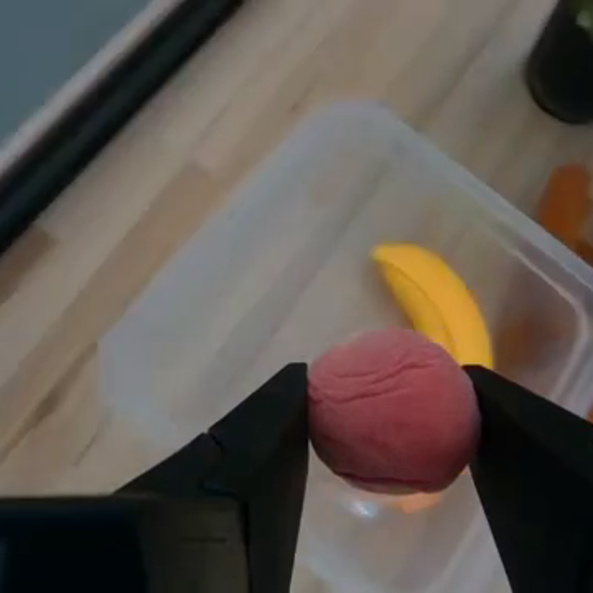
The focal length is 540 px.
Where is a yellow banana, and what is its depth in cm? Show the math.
Pixel: (430, 294)
Edge pixels: (412, 321), (466, 285)
Size in the image = sqrt((466 - 412)^2 + (321 - 285)^2) = 65 px
Real size ≈ 3.1 cm
Depth = focal length * real size / size in the image = 540 * 3.1 / 65 = 25.8 cm
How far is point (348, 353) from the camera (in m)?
0.094
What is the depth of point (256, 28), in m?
0.307
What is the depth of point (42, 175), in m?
0.263
